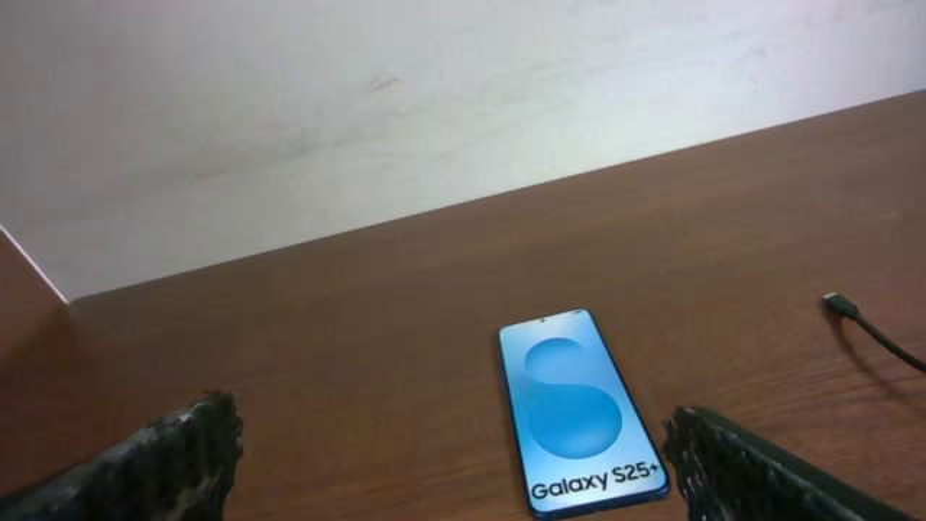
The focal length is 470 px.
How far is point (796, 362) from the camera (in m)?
0.294
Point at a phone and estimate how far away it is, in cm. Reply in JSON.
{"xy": [593, 468], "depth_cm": 25.6}
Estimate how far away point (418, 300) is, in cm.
45.6
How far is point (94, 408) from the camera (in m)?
0.431
